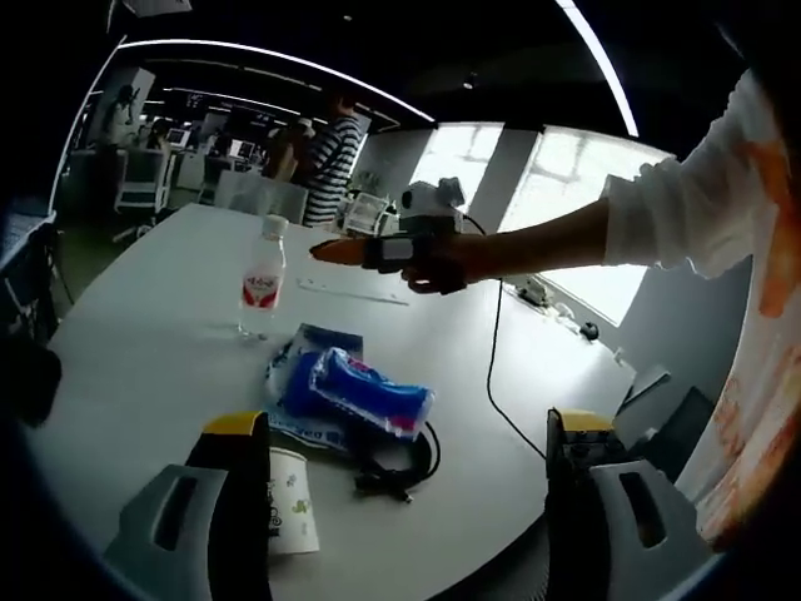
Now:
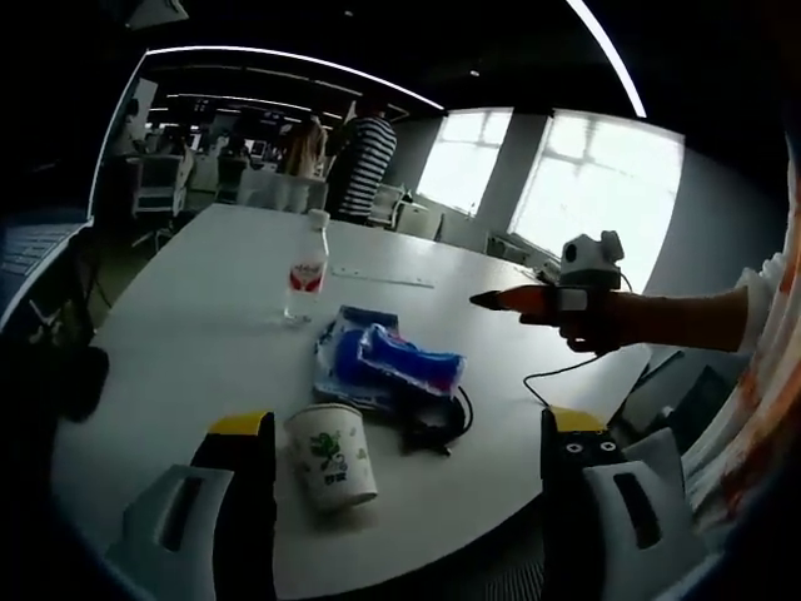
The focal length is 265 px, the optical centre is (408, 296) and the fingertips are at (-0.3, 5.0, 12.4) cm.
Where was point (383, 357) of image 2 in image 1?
[339, 387]
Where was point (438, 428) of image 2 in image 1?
[398, 472]
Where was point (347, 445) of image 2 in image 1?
[282, 496]
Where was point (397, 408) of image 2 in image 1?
[351, 448]
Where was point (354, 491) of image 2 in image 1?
[288, 549]
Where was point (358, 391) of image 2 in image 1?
[308, 425]
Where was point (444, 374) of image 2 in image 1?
[408, 411]
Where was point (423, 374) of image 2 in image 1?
[384, 410]
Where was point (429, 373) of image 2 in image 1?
[391, 409]
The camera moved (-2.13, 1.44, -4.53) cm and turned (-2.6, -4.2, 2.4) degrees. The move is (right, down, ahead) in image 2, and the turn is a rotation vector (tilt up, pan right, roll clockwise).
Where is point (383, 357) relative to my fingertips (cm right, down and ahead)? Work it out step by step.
In image 1: (339, 387)
Lens distortion: too large to triangulate
Depth: about 33.4 cm
Right of the camera: about -3.2 cm
Down from the camera: about 7.9 cm
From the fingertips = (right, down, depth) - fingertips = (-3.2, 7.9, 33.4) - (-0.3, 5.0, 12.4) = (-2.9, 2.9, 21.0) cm
Between the fingers? no
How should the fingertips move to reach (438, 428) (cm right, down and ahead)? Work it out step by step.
In image 1: (398, 472)
Lens distortion: too large to triangulate
Depth: about 27.3 cm
Right of the camera: about 3.5 cm
Down from the camera: about 15.0 cm
From the fingertips = (right, down, depth) - fingertips = (3.5, 15.0, 27.3) - (-0.3, 5.0, 12.4) = (3.8, 10.0, 14.9) cm
Between the fingers? no
